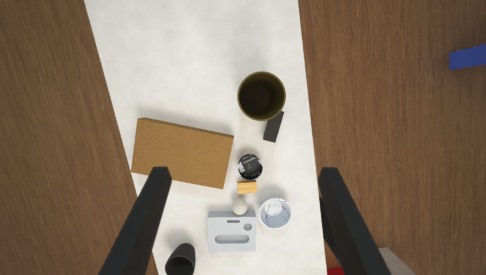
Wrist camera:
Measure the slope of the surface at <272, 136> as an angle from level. 0°
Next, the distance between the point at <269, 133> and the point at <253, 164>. 9.8 centimeters
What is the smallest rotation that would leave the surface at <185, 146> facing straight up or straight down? 0°
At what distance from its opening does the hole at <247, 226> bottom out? 1.0 centimeters
